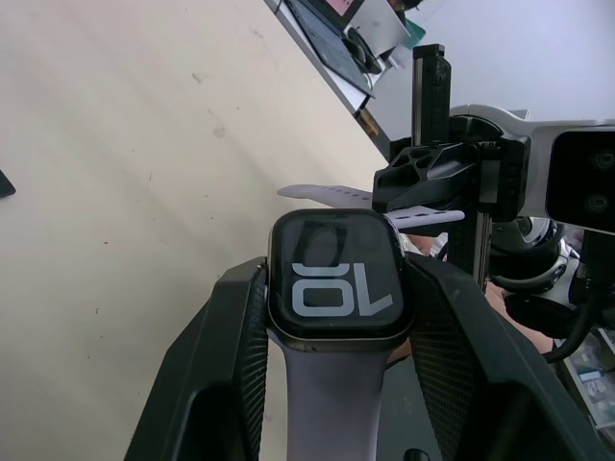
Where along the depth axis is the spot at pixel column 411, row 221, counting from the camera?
11.5 centimetres
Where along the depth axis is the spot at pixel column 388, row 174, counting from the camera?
12.6 centimetres
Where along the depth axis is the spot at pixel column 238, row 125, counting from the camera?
30.9 centimetres
